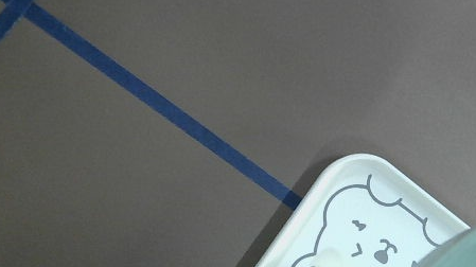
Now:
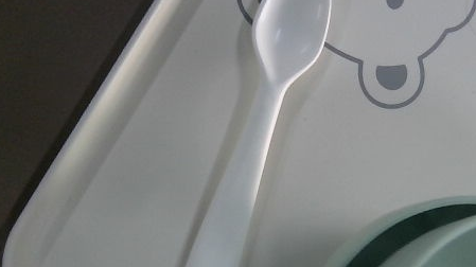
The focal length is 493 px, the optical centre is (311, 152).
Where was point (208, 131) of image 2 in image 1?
out of view
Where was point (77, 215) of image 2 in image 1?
out of view
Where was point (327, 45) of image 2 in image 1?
out of view
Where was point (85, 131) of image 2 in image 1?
out of view
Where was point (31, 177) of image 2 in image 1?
out of view
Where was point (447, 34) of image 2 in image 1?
out of view
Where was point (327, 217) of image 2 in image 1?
out of view
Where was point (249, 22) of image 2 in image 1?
out of view
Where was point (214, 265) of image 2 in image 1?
out of view
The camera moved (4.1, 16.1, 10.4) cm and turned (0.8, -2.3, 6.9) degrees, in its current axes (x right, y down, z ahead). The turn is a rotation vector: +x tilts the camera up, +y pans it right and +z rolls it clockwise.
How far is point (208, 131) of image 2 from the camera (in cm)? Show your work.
Same point in image 1: out of view, so can't triangulate
Depth by eye ≈ 22.0 cm
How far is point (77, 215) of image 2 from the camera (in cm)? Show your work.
Same point in image 1: out of view, so can't triangulate
Depth by eye ≈ 20.6 cm
